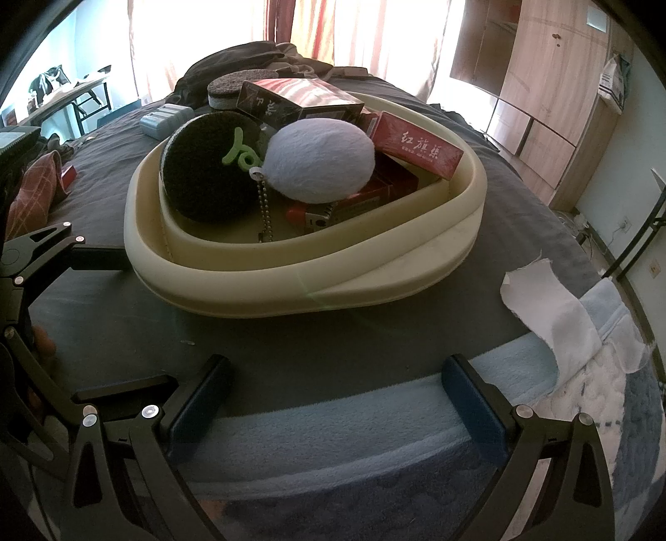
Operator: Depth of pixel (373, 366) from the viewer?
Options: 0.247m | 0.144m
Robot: 0.144m
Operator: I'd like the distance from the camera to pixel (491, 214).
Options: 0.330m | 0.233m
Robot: 0.233m
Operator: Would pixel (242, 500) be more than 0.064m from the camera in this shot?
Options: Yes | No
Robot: Yes
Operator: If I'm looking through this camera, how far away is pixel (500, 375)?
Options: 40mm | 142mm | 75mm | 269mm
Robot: 142mm
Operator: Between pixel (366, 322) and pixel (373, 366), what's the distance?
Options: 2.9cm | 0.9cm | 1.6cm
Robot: 2.9cm
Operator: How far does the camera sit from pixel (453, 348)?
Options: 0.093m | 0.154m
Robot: 0.154m
